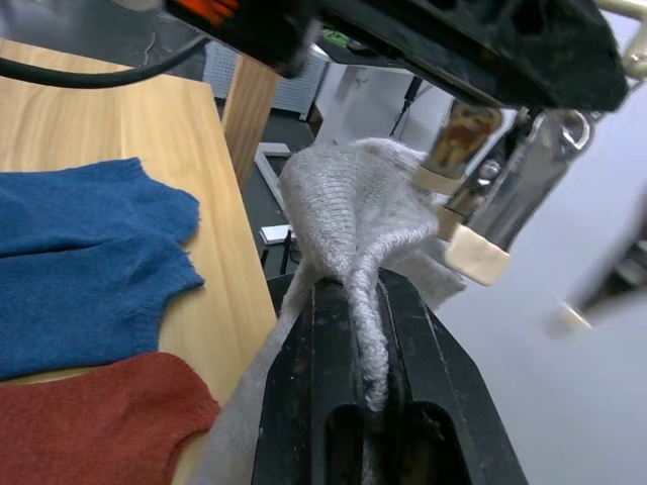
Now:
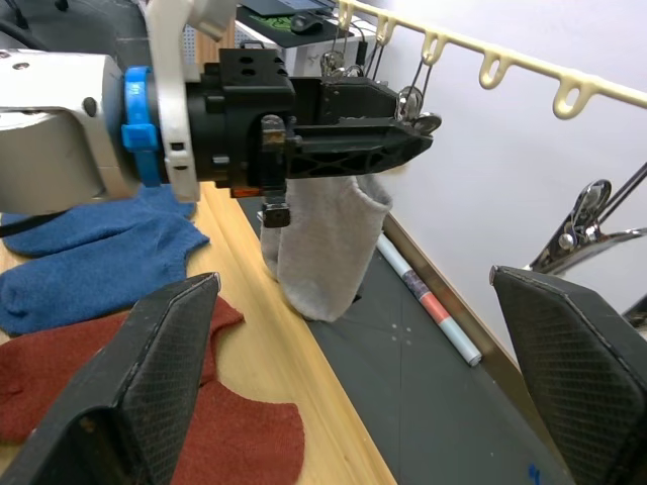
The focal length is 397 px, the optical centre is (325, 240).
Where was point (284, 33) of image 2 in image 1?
[339, 48]
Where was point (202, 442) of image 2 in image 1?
out of view
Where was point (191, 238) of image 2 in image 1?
[180, 277]
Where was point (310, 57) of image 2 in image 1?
[359, 79]
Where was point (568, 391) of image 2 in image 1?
on the gripper
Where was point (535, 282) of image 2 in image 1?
on the gripper
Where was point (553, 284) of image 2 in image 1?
on the gripper
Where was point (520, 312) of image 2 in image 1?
on the gripper
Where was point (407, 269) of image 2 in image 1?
hidden
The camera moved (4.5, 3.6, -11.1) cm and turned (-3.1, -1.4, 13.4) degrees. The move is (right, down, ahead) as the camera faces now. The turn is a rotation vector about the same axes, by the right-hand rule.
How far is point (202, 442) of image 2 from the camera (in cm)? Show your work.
In image 1: out of view, so can't triangulate
Depth by eye ≈ 27.6 cm
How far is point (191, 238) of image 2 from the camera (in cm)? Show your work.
In image 1: (180, 277)
Lens distortion: small
Corrected for the turn = (180, 277) rotated by (3.1, 1.4, -13.4) degrees = (201, 286)
Parallax in y = 286 − 238 = 48 px
Pixels from centre = 286 − 240 = 46 px
Depth = (focal length × move down − pixels from centre × move ahead) / parallax = (397 × 3.6 − 46 × (-11.1)) / 48 = (1429.2 − (-510.6)) / 48 = 1939.8 / 48 = 40.4 cm
